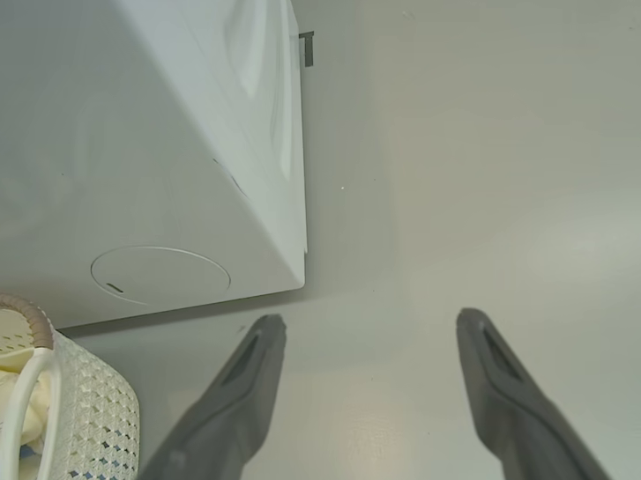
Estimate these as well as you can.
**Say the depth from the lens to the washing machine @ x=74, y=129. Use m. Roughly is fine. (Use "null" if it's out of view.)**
0.23 metres

